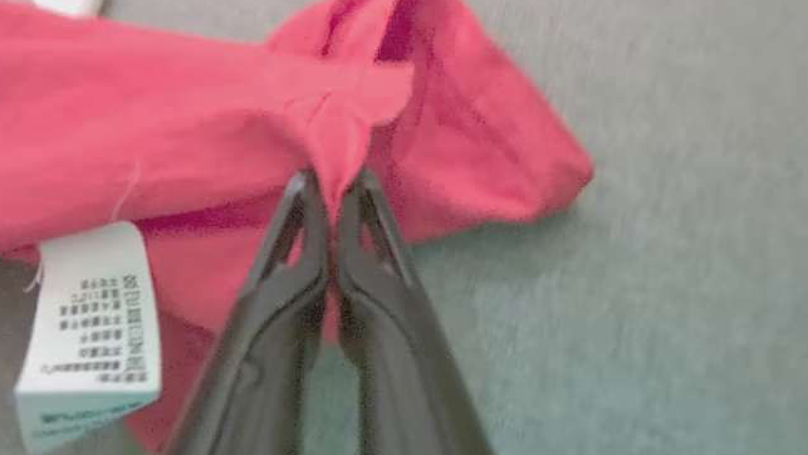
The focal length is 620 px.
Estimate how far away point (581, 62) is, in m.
0.19
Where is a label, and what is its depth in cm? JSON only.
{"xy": [92, 365], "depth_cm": 11.4}
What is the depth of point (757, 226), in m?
0.15
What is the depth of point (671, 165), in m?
0.16
